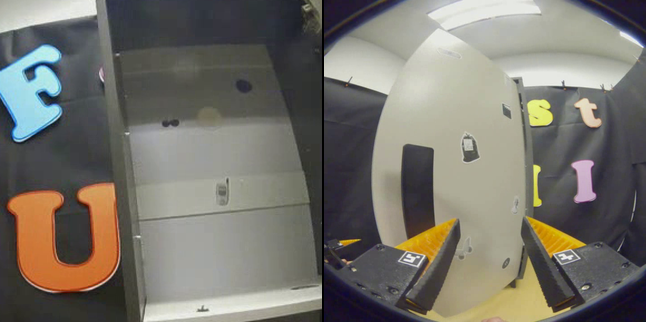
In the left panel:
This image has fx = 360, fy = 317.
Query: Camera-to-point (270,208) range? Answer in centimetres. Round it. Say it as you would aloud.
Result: sixty-eight centimetres
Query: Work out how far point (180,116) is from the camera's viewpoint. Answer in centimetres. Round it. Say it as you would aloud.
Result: seventy-five centimetres
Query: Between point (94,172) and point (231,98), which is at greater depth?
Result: point (94,172)
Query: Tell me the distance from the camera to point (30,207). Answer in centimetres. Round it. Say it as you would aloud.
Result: eighty-seven centimetres
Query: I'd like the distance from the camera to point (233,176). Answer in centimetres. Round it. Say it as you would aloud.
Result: seventy centimetres
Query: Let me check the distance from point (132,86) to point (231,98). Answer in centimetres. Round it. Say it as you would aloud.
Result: twenty-two centimetres
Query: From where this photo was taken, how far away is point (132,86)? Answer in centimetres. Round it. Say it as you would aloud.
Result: seventy-seven centimetres
